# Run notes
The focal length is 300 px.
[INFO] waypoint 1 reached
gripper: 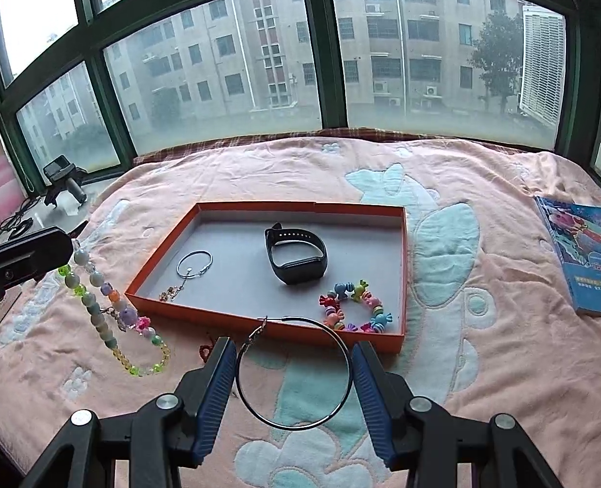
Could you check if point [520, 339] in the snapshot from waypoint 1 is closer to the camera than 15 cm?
no
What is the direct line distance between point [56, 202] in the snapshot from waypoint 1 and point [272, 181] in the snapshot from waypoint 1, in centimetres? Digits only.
83.3
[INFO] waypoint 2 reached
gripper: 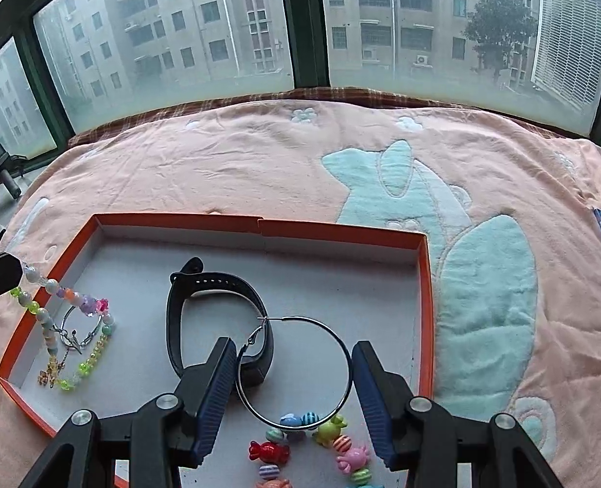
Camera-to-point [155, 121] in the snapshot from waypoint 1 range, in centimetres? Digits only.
71.4
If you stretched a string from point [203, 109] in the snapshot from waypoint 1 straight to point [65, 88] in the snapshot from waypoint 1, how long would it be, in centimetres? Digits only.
52.8
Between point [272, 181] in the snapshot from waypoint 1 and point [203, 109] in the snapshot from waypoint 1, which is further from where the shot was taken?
point [203, 109] in the snapshot from waypoint 1
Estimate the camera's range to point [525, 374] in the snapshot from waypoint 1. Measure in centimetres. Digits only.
18.8
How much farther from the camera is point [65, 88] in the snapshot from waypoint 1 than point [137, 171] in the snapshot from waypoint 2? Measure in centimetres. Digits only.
27.7
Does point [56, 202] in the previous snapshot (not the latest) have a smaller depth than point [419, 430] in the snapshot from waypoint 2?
no
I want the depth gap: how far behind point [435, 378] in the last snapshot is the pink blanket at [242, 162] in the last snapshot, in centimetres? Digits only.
18.6
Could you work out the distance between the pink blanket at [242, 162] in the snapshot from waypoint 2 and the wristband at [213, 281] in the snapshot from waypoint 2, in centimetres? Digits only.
18.0
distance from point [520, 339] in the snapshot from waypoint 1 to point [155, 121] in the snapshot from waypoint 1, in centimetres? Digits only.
89.7
